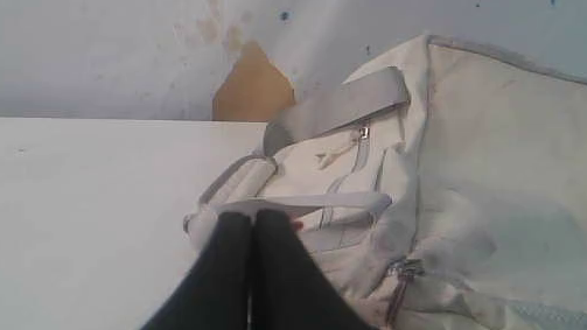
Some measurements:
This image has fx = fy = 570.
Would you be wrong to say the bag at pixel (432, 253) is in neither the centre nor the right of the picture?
Yes
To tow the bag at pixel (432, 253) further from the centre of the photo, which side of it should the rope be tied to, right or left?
Right
